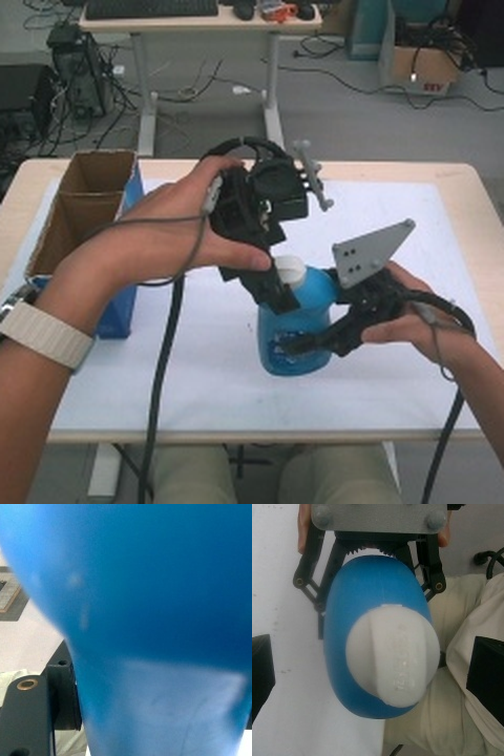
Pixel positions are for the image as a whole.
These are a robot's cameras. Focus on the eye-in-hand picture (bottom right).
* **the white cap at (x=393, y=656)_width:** 3.0 centimetres
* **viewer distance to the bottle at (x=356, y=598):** 9.4 centimetres
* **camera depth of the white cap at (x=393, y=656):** 6.8 centimetres
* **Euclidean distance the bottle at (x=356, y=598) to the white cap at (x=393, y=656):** 3.5 centimetres
